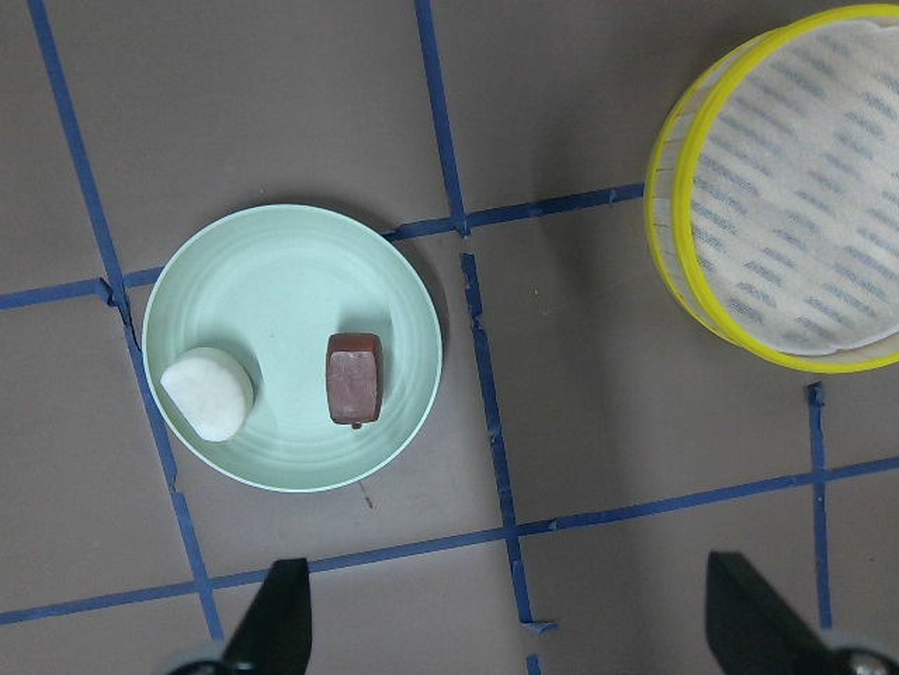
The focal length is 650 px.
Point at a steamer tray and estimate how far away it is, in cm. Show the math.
Pixel: (787, 211)
Edge pixels: (771, 31), (771, 360)
Apparent span = 360 - 31 = 329 px
Actual span ≈ 19.1 cm
Depth = focal length × actual span / apparent span = 650 × 19.1 / 329 = 37.7 cm
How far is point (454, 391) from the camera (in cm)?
47.0
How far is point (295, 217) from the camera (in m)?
0.426
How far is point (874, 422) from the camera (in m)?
0.488
